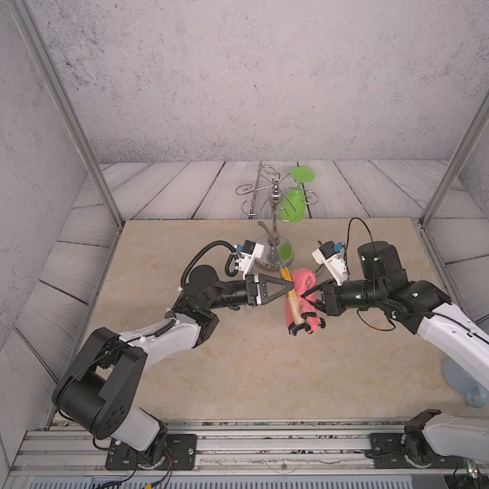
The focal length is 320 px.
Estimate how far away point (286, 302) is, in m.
0.721
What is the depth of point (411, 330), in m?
0.547
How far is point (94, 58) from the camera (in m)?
0.841
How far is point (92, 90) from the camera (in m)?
0.899
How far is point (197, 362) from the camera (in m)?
0.888
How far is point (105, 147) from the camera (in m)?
1.033
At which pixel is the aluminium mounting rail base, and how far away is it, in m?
(164, 454), 0.735 m
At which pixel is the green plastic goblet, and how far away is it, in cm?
(294, 200), 100.5 cm
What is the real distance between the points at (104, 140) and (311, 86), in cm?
65.2
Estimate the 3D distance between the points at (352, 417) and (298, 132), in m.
0.813
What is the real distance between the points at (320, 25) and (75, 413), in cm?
93.5
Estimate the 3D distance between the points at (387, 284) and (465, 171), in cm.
71.8
